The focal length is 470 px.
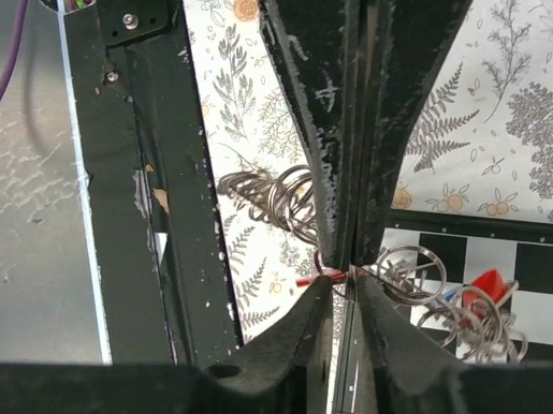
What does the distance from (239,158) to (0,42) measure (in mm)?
295

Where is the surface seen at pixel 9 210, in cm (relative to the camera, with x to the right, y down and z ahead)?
(-25.4, 0.5, 48.7)

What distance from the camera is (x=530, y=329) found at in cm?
30.5

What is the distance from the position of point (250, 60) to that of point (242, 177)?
108 millimetres

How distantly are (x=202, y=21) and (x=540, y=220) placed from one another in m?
0.347

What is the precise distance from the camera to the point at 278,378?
2.72 inches

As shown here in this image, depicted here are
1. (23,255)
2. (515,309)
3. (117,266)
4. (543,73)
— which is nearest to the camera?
(515,309)

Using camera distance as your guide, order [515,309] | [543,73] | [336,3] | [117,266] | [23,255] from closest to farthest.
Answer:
[336,3], [515,309], [543,73], [117,266], [23,255]

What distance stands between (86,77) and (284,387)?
479 millimetres

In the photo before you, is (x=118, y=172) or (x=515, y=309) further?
(x=118, y=172)

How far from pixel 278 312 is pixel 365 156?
302 mm

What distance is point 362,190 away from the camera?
0.362 ft

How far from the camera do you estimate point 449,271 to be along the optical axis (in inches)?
12.99

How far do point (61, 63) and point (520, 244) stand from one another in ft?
1.491

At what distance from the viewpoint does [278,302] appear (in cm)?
39.0

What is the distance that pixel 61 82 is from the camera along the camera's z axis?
1.607ft

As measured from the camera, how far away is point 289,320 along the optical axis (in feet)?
0.341

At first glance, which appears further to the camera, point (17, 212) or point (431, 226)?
point (17, 212)

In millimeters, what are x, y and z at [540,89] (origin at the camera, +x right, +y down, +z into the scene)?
(210, -94, 346)

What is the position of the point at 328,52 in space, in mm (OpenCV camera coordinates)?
(10, -30, 91)

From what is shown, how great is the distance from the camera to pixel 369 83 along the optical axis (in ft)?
0.310

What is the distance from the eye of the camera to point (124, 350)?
0.425 meters

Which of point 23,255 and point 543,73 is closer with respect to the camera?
point 543,73
